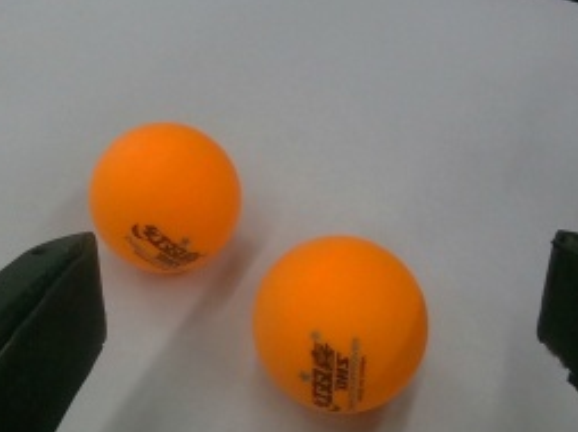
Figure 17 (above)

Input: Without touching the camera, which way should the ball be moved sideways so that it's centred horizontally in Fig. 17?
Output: right
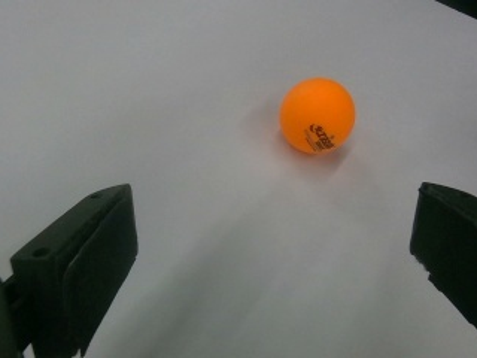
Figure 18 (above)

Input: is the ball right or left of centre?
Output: right
